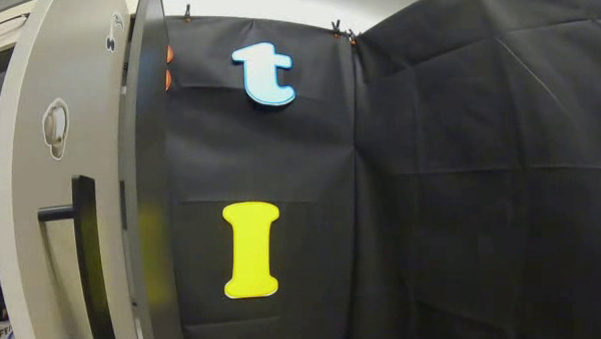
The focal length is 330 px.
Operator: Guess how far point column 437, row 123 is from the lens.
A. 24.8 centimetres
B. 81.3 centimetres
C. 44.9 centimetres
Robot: B. 81.3 centimetres
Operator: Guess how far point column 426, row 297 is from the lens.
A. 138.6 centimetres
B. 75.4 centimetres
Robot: B. 75.4 centimetres
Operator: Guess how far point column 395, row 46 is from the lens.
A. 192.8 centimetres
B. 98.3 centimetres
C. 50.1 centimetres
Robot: B. 98.3 centimetres
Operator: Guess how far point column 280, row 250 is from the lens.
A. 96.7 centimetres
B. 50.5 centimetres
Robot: A. 96.7 centimetres
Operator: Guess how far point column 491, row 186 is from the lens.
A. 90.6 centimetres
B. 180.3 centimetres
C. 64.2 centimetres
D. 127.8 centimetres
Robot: C. 64.2 centimetres
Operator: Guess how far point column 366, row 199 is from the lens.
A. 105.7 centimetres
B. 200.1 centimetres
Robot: A. 105.7 centimetres
